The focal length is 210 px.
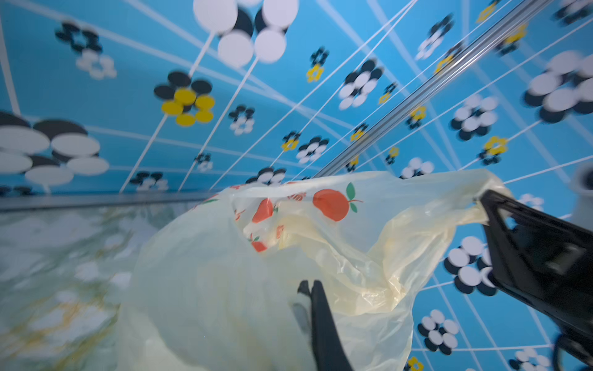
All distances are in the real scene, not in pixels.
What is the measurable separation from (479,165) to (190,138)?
0.723 meters

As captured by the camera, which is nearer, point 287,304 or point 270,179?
point 287,304

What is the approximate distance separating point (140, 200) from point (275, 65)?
43.0 cm

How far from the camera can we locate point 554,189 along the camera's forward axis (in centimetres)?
47.2

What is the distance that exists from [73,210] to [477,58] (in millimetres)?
993

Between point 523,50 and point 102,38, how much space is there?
2.744 feet

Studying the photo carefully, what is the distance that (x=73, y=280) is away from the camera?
0.357 meters

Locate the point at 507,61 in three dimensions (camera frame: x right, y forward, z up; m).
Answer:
(0.508, 0.531, 0.265)

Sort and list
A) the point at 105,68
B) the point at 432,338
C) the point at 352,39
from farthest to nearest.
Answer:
the point at 432,338 > the point at 352,39 > the point at 105,68

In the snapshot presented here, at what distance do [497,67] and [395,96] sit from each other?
0.252 metres

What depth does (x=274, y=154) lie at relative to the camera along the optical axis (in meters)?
0.622

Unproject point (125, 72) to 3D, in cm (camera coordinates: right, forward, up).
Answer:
(-26.1, 29.3, 13.1)

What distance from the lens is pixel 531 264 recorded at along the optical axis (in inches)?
6.66

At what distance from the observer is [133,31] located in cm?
26.0

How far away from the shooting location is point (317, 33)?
36.3 centimetres

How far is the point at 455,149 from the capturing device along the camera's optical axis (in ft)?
1.954

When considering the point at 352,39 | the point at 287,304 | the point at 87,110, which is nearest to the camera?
the point at 287,304

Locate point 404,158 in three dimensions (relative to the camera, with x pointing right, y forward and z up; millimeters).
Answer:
(312, 683, 43)

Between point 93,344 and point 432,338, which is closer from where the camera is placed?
point 93,344

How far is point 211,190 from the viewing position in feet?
2.080

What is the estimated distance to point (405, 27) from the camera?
1.409ft

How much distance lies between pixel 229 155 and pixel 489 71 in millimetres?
720

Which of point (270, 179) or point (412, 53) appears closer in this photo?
point (412, 53)
